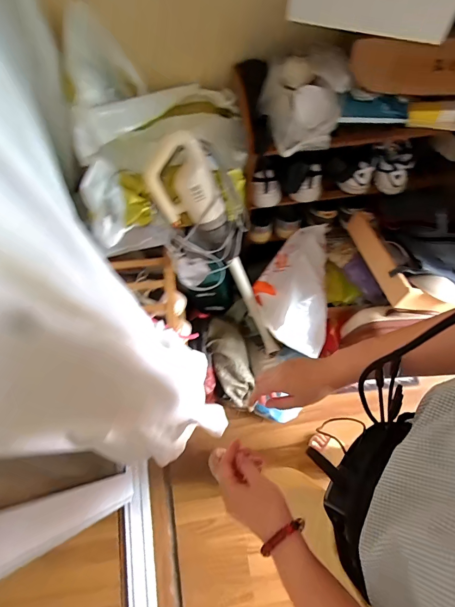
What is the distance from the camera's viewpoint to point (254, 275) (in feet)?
4.171

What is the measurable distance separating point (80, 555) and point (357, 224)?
57.99 inches

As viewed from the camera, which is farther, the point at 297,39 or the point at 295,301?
the point at 295,301

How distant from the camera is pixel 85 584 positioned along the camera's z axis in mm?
1168

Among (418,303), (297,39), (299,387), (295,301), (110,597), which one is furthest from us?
(110,597)

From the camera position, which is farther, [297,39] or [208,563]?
[208,563]

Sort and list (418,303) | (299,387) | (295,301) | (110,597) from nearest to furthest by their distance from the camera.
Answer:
(299,387) < (418,303) < (295,301) < (110,597)

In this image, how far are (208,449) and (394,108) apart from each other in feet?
4.132

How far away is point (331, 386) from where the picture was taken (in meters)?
0.475

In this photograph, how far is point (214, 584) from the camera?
1.165 meters

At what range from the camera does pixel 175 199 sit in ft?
2.616

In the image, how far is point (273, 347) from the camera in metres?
1.306

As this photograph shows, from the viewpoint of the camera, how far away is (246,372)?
114.6cm

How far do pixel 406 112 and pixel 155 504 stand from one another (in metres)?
1.438

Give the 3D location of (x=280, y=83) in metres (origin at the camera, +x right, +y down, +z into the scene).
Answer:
(0.116, -0.479, 0.734)

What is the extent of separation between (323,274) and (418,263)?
0.305 metres

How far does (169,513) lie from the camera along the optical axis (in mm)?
1242

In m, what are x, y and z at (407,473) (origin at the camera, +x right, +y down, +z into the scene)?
(0.184, 0.173, 0.344)

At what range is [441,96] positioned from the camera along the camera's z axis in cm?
75.5

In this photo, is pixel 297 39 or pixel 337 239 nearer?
pixel 297 39

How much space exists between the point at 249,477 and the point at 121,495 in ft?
3.246

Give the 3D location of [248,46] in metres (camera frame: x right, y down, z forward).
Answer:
(0.050, -0.609, 0.799)

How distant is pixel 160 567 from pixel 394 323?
1168mm
